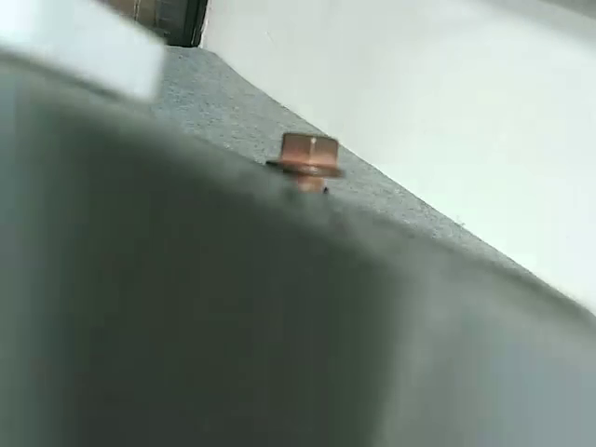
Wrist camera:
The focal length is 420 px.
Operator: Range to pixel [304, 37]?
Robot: Roughly 55.8 cm
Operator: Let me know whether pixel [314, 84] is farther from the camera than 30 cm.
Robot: Yep
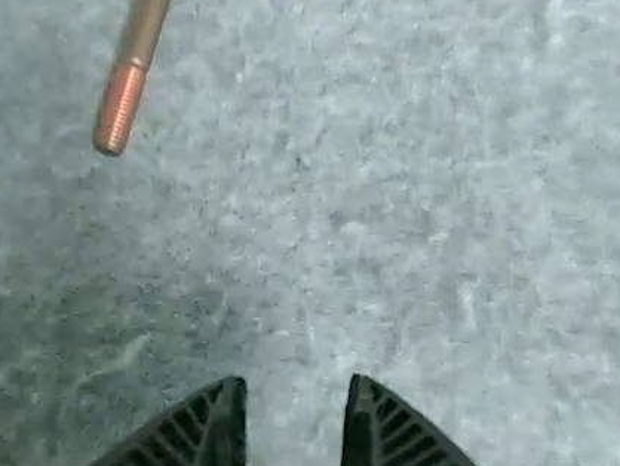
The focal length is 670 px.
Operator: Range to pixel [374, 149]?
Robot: Roughly 20.4 cm
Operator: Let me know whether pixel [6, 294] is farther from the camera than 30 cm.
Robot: Nope
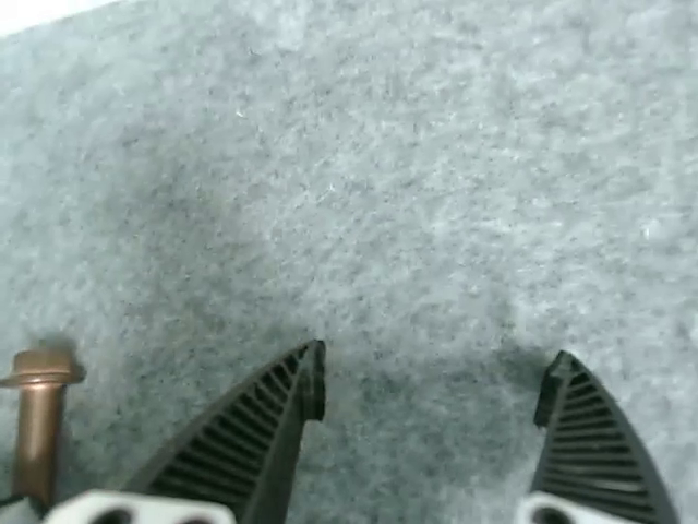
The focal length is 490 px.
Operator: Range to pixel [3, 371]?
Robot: Roughly 15.1 cm
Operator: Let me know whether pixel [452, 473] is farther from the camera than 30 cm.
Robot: Nope
